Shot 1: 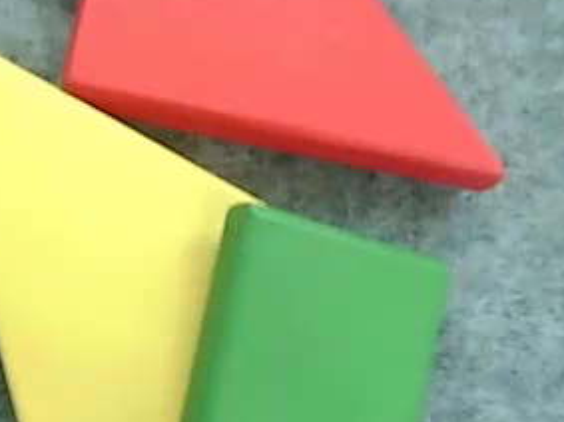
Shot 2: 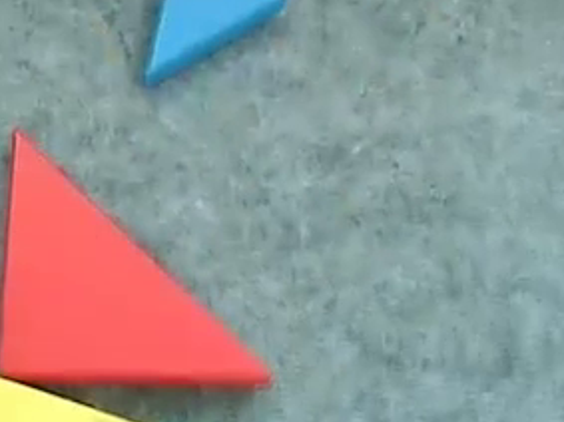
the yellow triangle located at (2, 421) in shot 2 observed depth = 20.6 cm.
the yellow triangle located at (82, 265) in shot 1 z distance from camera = 12.6 cm.
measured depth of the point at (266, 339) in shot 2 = 22.9 cm.
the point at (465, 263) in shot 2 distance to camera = 24.5 cm.
